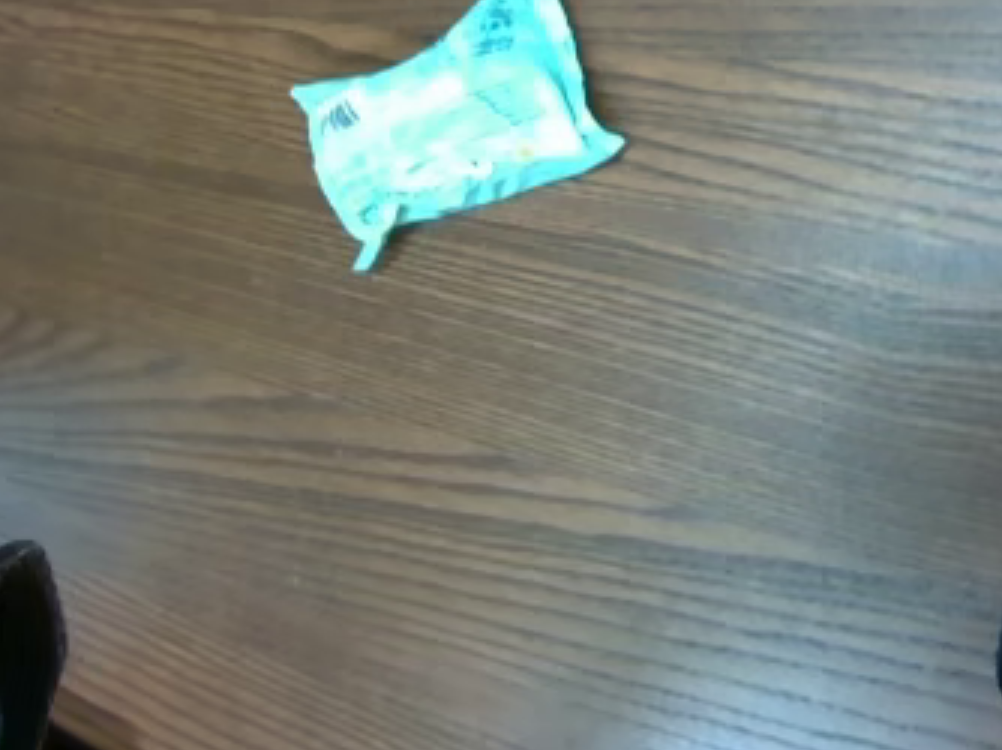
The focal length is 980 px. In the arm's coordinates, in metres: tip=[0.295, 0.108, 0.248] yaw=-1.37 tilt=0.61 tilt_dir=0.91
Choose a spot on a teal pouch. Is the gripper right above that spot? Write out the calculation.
Teal pouch: at (463, 127)
Going straight down, the gripper lands at: (847, 357)
Offset right in the picture ≈ -0.130 m
Offset up in the picture ≈ 0.082 m
Picture right, in the arm's axes = (cos(yaw), sin(yaw)) = (cos(-1.37), sin(-1.37)) = (0.199, -0.980)
Picture up, in the arm's axes = (-sin(yaw), cos(yaw)) = (0.980, 0.199)
Move = offset right * picture right + offset up * picture up = -0.130 * (0.199, -0.980) + 0.082 * (0.980, 0.199) = (0.054, 0.144) m
Target = tip + move = (0.295, 0.108) + (0.054, 0.144) = (0.349, 0.252) m
Length of the move = sqrt(0.054^2 + 0.144^2) = 0.154 m
Lined up (within 0.02 m)? 0.154 >= 0.02, so no
